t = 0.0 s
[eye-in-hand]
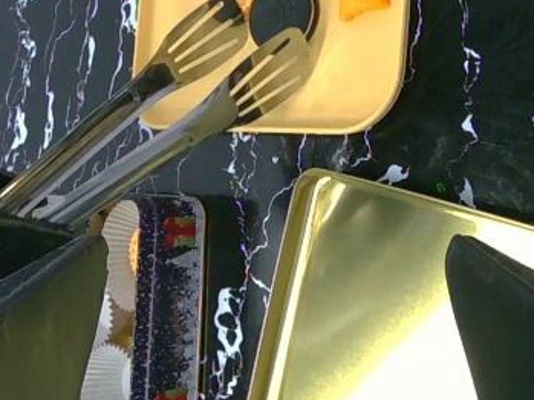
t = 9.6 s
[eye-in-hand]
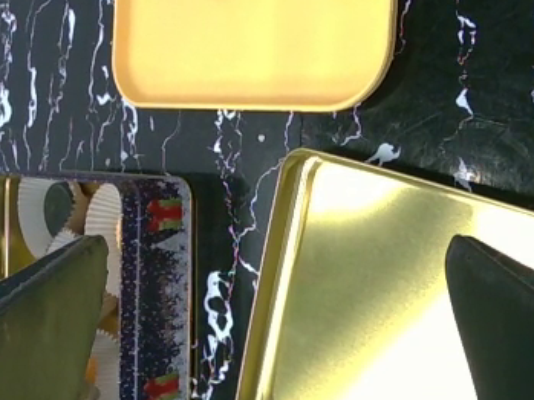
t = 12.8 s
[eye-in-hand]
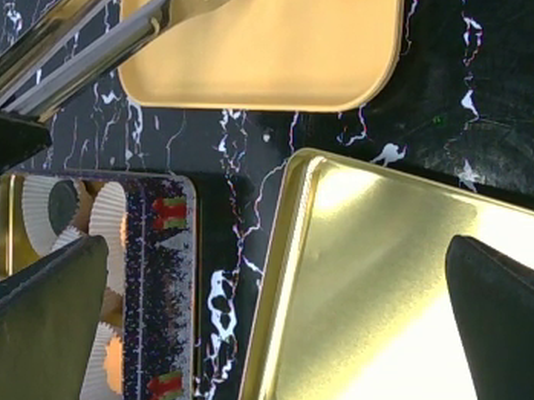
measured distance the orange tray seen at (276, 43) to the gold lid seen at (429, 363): 0.190m
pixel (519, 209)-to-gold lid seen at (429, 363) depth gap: 0.040m
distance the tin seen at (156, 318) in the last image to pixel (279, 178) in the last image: 0.116m
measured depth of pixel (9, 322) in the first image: 0.099m
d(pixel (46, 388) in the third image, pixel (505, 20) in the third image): 0.234m
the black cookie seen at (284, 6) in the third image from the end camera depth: 0.349m
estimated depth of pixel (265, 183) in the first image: 0.374m
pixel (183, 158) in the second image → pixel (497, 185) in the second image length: 0.210m
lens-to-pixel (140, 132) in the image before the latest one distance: 0.426m
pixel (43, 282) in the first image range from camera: 0.112m
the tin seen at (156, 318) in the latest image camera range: 0.371m
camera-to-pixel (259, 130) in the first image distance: 0.362m
